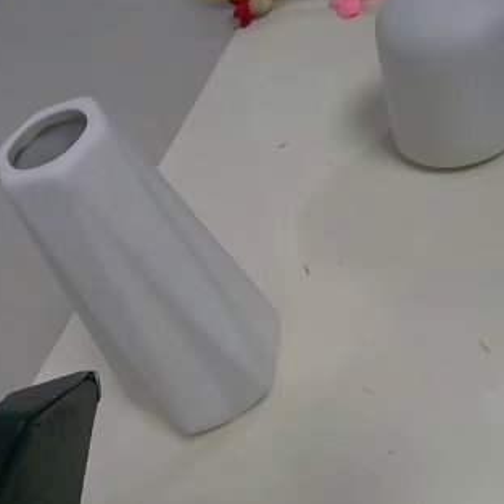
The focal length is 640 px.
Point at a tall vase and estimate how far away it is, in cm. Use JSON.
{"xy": [145, 274], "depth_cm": 23.5}
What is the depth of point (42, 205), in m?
0.208
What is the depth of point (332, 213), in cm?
35.1
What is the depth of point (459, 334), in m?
0.283
